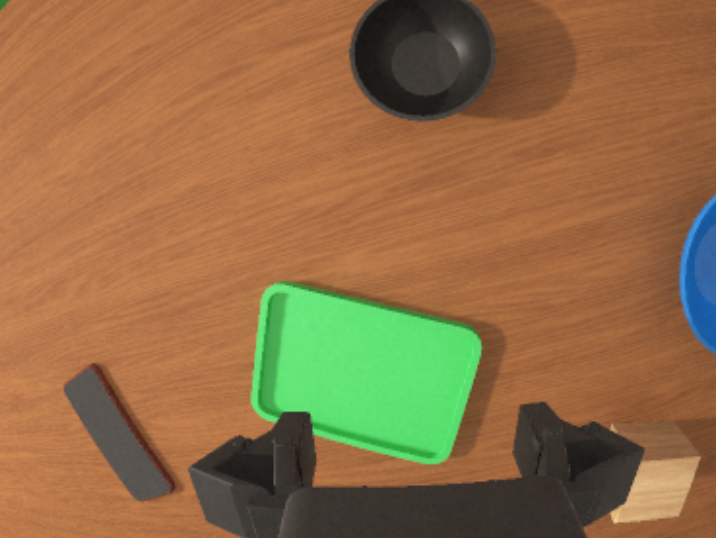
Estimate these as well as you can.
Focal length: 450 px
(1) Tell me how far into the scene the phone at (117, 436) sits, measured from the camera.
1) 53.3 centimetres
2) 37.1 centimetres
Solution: 2) 37.1 centimetres
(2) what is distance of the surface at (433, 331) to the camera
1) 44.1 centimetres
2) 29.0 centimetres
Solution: 2) 29.0 centimetres
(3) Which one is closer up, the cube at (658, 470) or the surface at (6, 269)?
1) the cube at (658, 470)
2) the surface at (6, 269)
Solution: 1) the cube at (658, 470)
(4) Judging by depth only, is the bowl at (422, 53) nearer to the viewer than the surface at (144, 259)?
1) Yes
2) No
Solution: 1) Yes
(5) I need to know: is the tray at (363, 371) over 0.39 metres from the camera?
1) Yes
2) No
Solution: 2) No
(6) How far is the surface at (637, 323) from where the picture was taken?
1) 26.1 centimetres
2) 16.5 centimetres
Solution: 1) 26.1 centimetres
